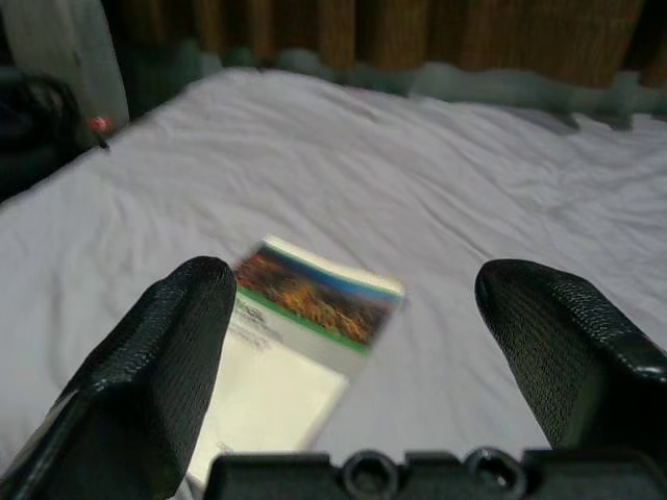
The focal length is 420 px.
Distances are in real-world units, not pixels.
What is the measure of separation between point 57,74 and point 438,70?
2.589 feet

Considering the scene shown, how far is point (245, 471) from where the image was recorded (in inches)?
1.92

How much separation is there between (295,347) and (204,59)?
35.79 inches

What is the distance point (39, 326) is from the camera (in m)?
0.421

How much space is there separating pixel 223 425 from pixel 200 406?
0.992ft

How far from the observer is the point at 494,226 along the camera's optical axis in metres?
0.607

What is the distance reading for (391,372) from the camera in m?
0.398

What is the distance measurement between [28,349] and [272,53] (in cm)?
81.3

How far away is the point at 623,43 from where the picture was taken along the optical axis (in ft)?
2.551

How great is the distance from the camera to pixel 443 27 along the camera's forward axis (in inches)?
36.29

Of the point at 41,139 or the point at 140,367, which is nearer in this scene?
the point at 140,367

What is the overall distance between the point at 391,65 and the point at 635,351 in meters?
0.969

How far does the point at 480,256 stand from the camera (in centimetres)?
54.9

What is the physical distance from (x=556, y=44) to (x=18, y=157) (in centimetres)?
109.4

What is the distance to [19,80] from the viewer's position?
0.756 meters

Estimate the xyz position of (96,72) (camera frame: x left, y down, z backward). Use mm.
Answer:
(426, -313, -763)

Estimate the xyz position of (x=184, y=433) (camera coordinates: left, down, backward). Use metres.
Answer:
(0.025, 0.032, -0.072)

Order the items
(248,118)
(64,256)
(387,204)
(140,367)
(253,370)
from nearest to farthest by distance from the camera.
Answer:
(140,367) → (253,370) → (64,256) → (387,204) → (248,118)

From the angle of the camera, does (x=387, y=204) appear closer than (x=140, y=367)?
No

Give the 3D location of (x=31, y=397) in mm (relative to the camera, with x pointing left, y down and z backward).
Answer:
(257, 129, -363)

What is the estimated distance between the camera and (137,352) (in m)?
0.062

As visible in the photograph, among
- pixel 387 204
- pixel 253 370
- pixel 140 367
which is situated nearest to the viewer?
pixel 140 367

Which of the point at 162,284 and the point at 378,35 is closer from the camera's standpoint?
the point at 162,284
